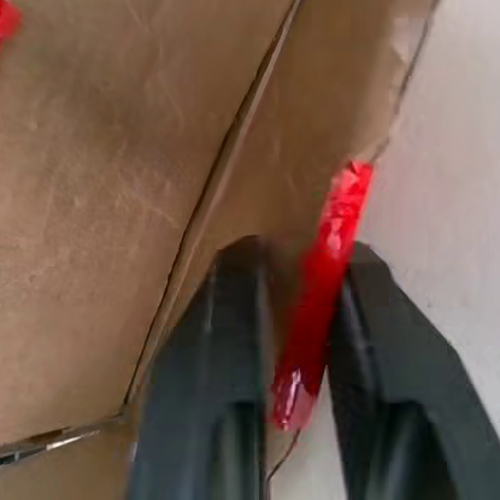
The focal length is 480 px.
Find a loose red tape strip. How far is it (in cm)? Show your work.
Position in the image: (317, 282)
Edge pixels: (284, 430), (352, 162)
Apparent span = √((352 − 284)² + (430 − 162)²) = 276 px
True span ≈ 4.5 cm
Depth = focal length × true span ÷ apparent span = 480 × 4.5 ÷ 276 = 7.8 cm
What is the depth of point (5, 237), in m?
0.078
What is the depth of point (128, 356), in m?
0.119
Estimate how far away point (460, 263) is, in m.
0.105
